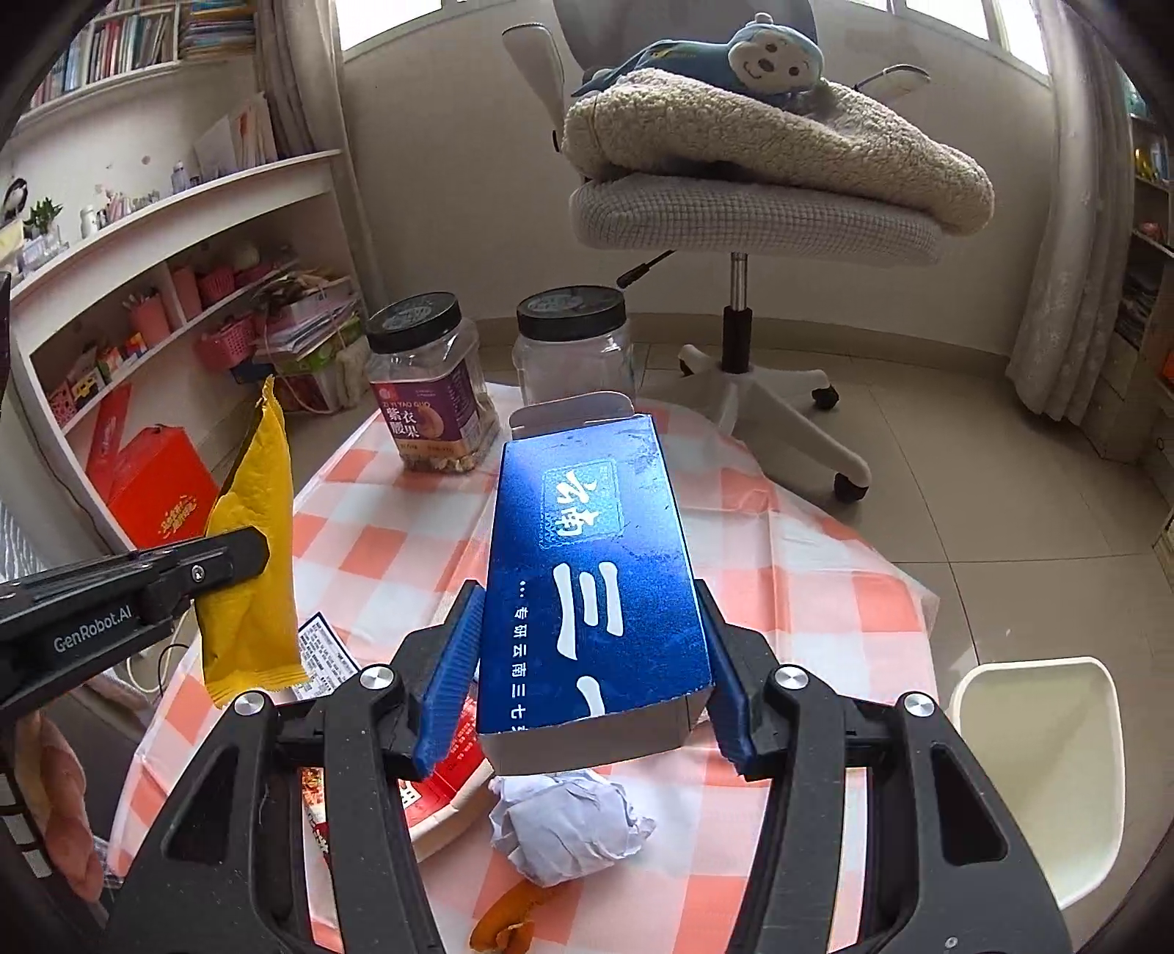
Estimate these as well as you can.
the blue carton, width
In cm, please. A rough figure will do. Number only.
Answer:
5
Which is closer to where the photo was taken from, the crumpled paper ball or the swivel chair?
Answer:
crumpled paper ball
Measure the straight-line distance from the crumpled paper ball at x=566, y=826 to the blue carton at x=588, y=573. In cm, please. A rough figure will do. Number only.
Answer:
13
